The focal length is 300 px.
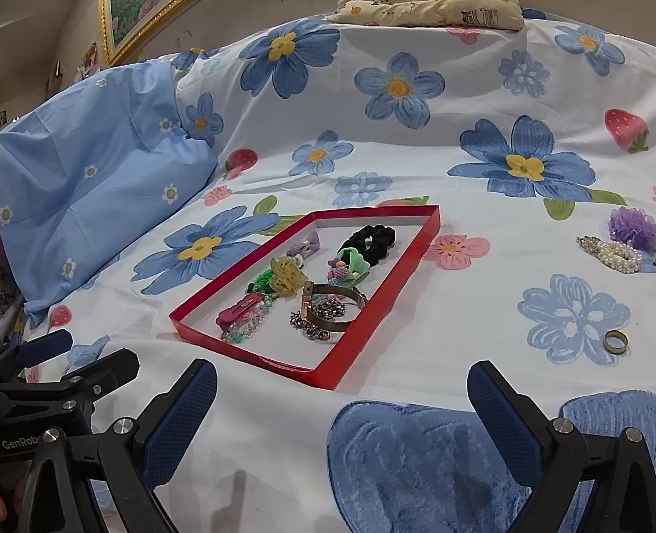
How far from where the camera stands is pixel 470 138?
511 mm

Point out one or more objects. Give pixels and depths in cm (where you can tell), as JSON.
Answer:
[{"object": "ring", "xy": [616, 340]}, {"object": "pearl clip", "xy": [610, 252]}, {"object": "light blue pillow", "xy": [88, 173]}, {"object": "purple flower tie", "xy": [633, 228]}, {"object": "red-rimmed tray", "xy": [382, 301], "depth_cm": 24.5}, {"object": "black scrunchie", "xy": [376, 237], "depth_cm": 35.5}]

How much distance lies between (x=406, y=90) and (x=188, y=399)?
24.88 inches

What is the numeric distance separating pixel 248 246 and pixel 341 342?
12.10 inches

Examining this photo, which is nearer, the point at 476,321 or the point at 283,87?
the point at 476,321

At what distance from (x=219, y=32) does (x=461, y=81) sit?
89.8cm

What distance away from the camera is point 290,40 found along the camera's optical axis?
557 mm

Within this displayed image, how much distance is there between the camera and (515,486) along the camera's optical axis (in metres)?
0.090

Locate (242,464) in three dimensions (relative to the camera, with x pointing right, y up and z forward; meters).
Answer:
(-0.049, -0.110, 0.137)

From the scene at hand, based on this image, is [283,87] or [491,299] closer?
[491,299]

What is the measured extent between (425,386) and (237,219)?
0.490 m

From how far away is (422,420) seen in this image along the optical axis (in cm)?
12.6

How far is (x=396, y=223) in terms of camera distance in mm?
412

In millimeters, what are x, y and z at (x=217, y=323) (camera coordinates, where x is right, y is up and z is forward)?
(-110, -55, 282)

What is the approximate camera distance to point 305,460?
0.442 ft

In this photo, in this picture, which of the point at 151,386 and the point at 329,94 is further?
the point at 329,94

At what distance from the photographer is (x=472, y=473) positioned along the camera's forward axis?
10.2cm

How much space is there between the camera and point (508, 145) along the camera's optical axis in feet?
1.584
